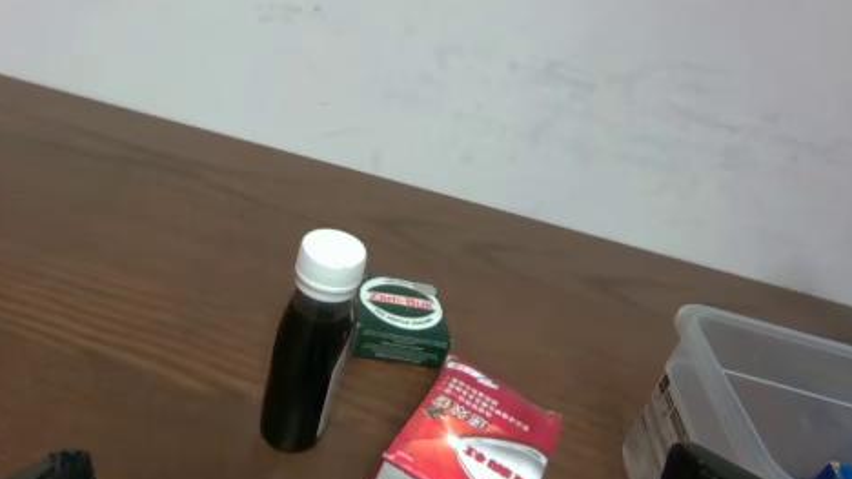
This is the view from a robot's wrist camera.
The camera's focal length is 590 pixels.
**Is the pixel column number of the container @ (791,401) lower than that of the image's centre column?**
No.

**If the camera pans steadily, which direction, right or left, keeps the container @ (791,401) in view the longest?**
Right.

